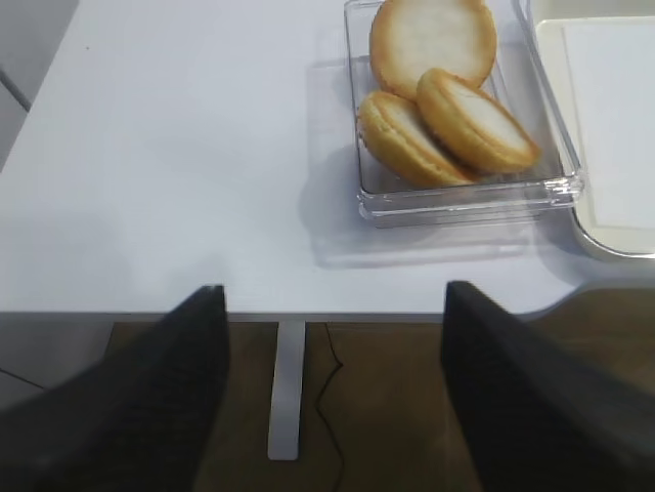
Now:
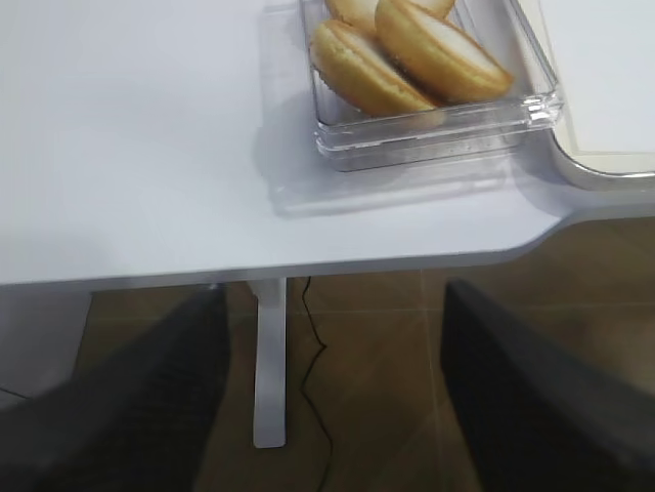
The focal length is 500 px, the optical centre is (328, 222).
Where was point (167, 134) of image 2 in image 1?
[221, 181]
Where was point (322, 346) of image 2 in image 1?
[339, 365]
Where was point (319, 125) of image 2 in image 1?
[362, 192]
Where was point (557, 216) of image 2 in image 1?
[572, 285]
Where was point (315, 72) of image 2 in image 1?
[360, 140]
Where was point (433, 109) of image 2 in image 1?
[465, 184]
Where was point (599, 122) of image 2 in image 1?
[618, 197]
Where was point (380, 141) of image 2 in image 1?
[415, 210]
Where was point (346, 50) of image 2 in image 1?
[391, 130]
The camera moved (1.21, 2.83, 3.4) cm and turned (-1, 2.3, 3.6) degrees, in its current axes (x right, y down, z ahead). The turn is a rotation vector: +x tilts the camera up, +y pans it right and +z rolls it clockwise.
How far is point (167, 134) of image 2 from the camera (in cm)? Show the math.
Same point in image 1: (221, 181)
Lens distortion: small
With the camera's turn undone = (221, 181) rotated by (1, -2.3, -3.6) degrees = (197, 179)
Shift in y = 179 − 134 = 45 px
Pixels from centre = 179 − 222 = -43 px
Depth = (focal length × move down − pixels from centre × move ahead) / shift = (500 × 2.83 − (-43) × 3.4) / 45 = (1415 − (-146.2)) / 45 = 1561.2 / 45 = 34.7 cm
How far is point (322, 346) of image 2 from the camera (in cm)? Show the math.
Same point in image 1: (339, 365)
Lens distortion: small
With the camera's turn undone = (339, 365) rotated by (1, -2.3, -3.6) degrees = (328, 355)
Shift in y = 355 − 346 = 9 px, too small to triangulate
Estimated depth ≈ 116.7 cm
